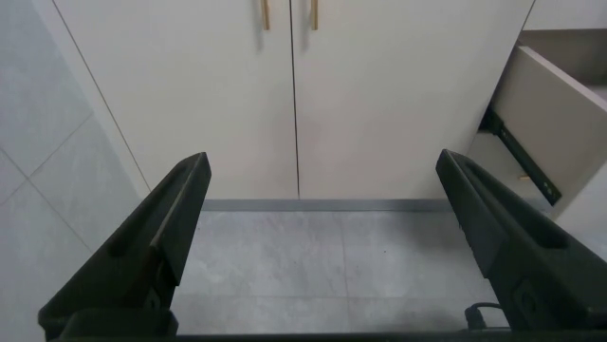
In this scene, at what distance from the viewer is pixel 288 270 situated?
836 millimetres

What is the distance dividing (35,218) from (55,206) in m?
0.046

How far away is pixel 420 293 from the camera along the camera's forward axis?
30.42 inches

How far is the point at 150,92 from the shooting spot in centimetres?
63.9

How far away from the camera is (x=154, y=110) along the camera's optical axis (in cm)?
67.0

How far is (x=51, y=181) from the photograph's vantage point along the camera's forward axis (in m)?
0.566

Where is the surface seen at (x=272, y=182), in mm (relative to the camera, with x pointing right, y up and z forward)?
(-77, -21, 827)

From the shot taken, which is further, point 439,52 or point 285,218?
point 285,218

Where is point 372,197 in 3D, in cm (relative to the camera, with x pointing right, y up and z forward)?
(19.8, -6.1, 85.8)

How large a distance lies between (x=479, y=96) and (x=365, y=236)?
479mm

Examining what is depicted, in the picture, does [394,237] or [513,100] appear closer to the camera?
[513,100]

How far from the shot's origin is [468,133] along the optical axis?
0.699 m

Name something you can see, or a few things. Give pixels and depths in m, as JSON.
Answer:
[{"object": "cupboard doors", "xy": [380, 85], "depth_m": 0.619}]

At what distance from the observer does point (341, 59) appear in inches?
22.89

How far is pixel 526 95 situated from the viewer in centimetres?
55.3

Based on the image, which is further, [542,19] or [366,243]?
[366,243]

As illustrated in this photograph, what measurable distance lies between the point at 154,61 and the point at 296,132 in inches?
12.67

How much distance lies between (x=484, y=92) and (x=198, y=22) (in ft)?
1.884
